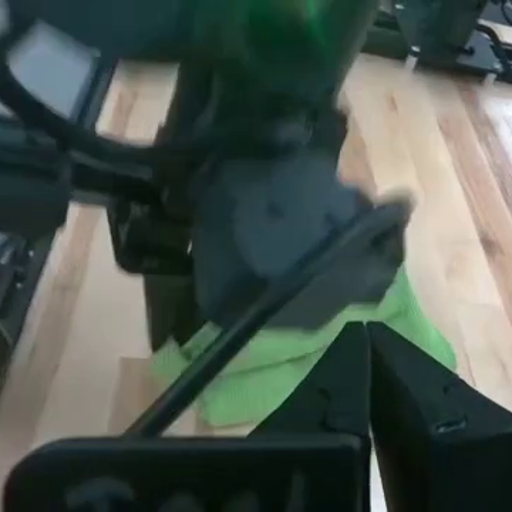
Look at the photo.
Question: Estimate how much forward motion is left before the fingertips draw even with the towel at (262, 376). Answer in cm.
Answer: I'd say 13.3 centimeters.

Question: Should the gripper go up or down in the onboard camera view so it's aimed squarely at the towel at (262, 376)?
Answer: Down, in the image.

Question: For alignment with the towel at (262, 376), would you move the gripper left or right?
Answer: From what I can see, left.

